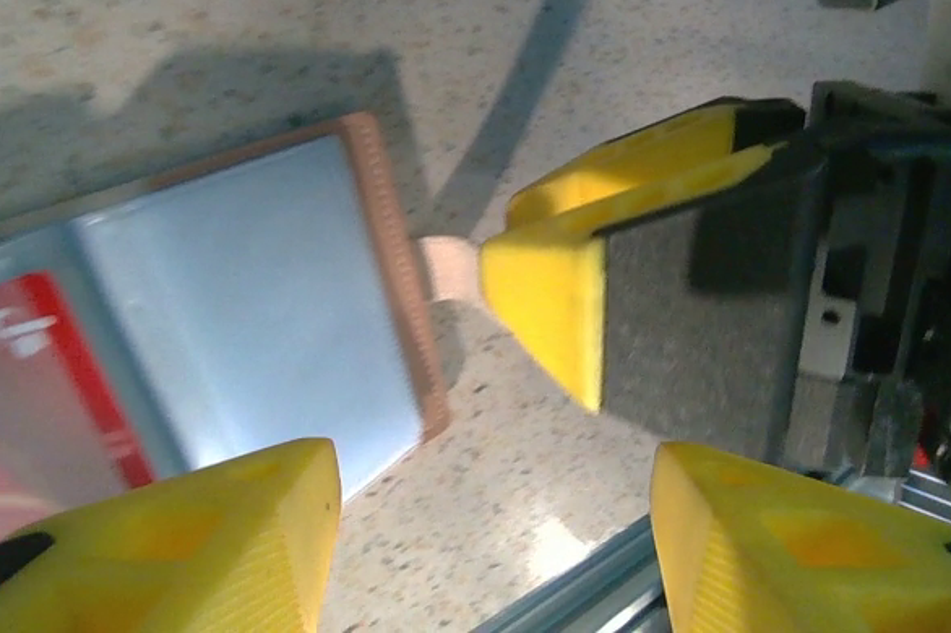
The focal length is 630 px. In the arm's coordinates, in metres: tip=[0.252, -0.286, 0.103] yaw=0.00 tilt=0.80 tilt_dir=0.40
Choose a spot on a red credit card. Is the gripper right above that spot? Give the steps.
Red credit card: pixel (39, 396)
Spot straight below the gripper: (265, 338)
Offset right in the picture ≈ -0.045 m
Offset up in the picture ≈ -0.002 m
Picture right, in the arm's axes = (cos(yaw), sin(yaw)) = (cos(0.00), sin(0.00)) = (1.000, 0.000)
Picture up, in the arm's axes = (-sin(yaw), cos(yaw)) = (0.000, 1.000)
Move = offset right × picture right + offset up × picture up = -0.045 × (1.000, 0.000) + (-0.002) × (0.000, 1.000) = (-0.045, -0.002) m
Goal = tip + move = (0.252, -0.286) + (-0.045, -0.002) = (0.207, -0.288) m
Distance to move = √((-0.045)² + (-0.002)²) = 0.045 m
Lined up (within 0.02 m)? 0.045 ≥ 0.02, so no
